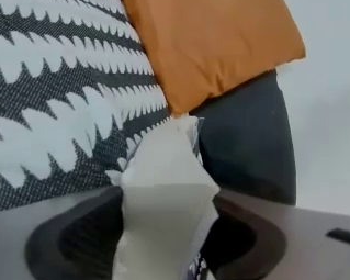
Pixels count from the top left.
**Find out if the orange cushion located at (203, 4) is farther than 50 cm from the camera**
nope

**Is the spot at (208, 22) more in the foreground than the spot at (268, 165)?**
yep

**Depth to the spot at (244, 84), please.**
The spot at (244, 84) lies at roughly 40.2 cm from the camera.

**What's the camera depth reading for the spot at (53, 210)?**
The estimated depth of the spot at (53, 210) from the camera is 6.1 cm.

